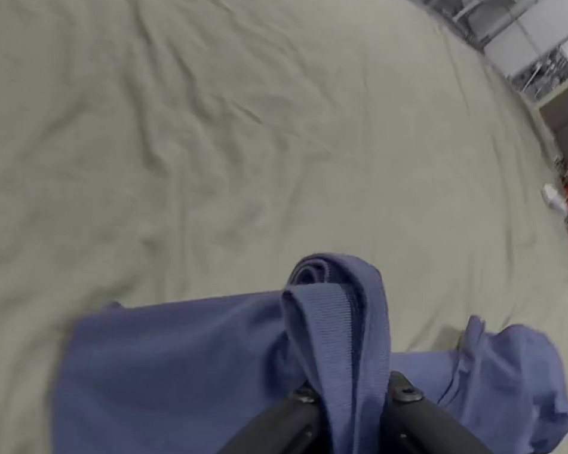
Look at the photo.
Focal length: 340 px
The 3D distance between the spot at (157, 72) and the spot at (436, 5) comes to three hundred ninety-eight centimetres.
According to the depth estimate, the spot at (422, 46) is sixty-four centimetres from the camera.
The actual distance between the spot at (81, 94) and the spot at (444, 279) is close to thirty-nine centimetres.
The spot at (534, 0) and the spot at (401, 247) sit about three hundred sixty-eight centimetres from each other.
